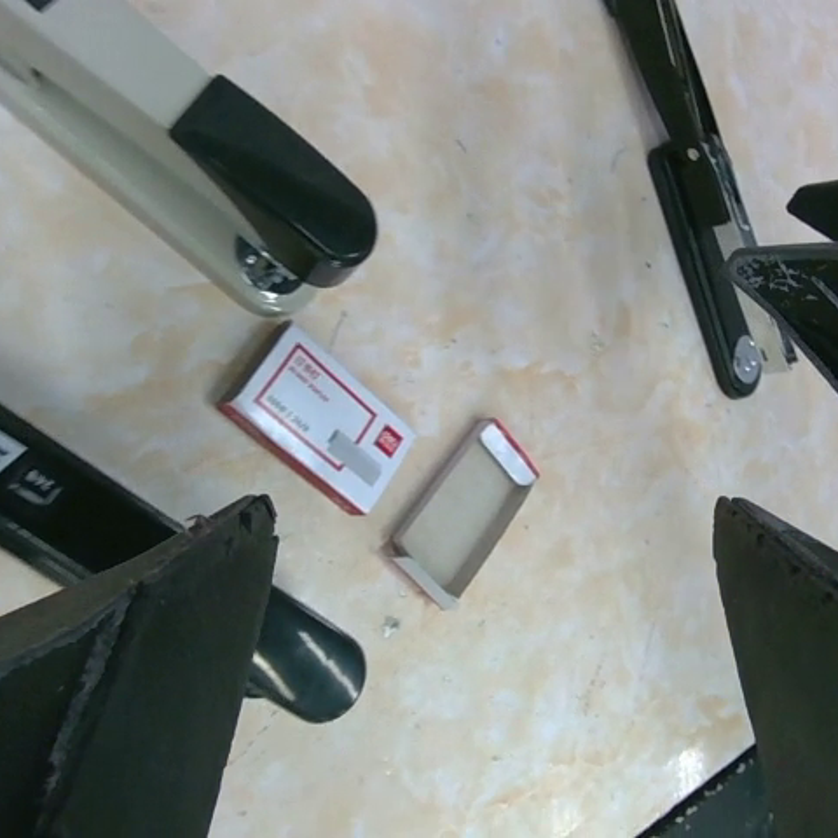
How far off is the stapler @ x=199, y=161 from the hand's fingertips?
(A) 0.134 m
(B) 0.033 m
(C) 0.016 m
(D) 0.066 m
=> (A) 0.134 m
